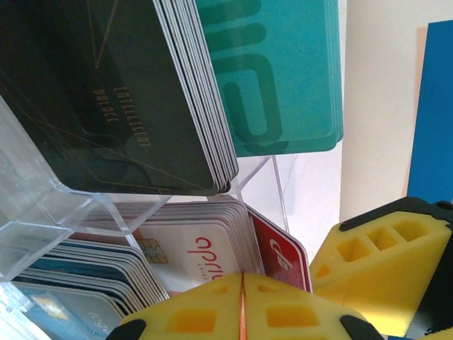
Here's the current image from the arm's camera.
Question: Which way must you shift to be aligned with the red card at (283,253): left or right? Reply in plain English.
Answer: The lateral correction needed for the red card at (283,253) is to the right.

